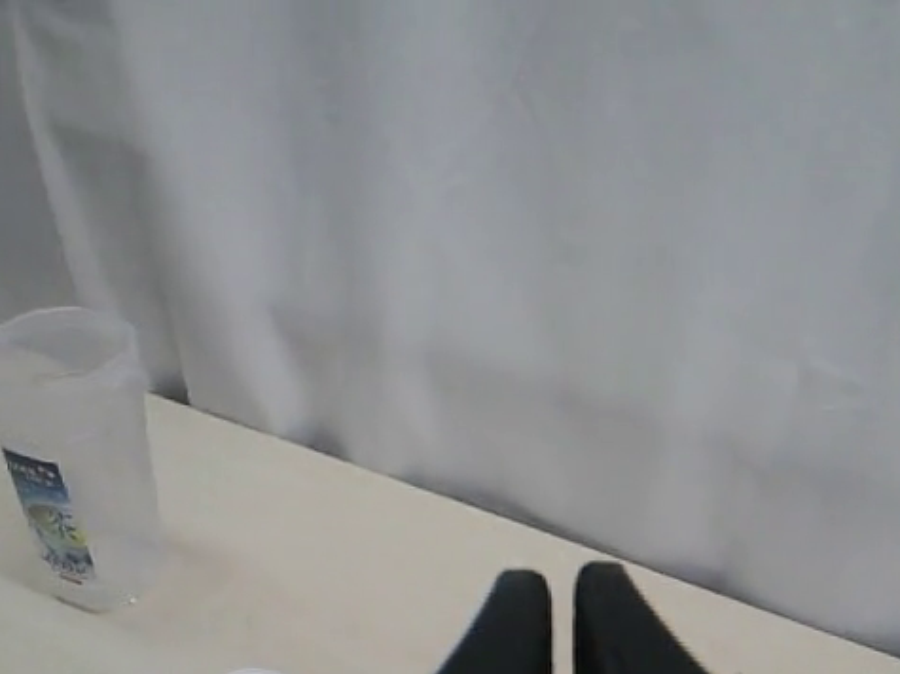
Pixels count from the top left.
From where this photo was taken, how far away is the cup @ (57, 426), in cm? Approximately 49.5cm
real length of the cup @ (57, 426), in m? Approximately 0.184m
